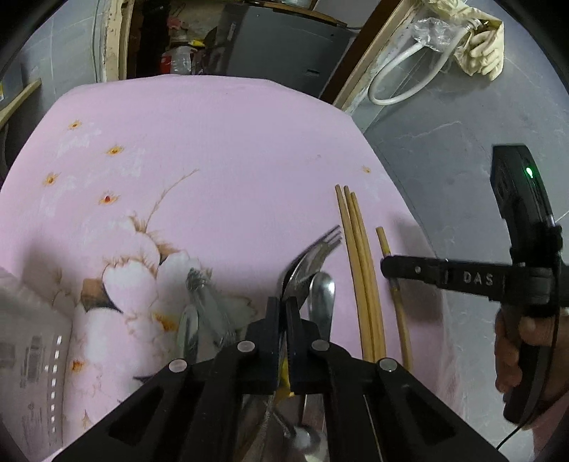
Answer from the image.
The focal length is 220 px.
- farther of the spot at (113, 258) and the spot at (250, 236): spot at (250, 236)
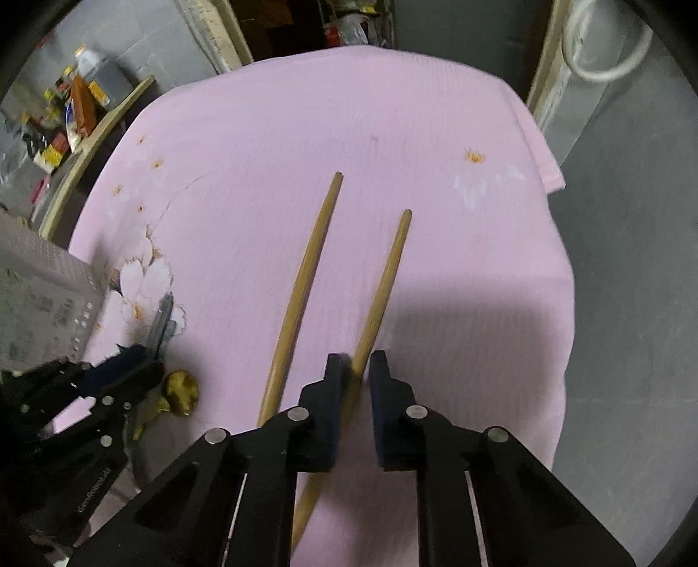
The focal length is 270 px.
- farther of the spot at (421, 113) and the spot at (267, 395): spot at (421, 113)
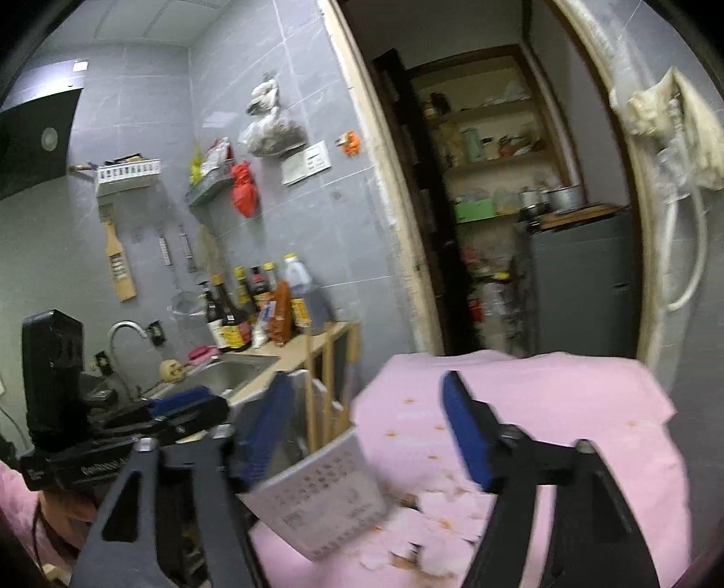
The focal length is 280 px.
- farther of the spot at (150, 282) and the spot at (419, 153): spot at (419, 153)
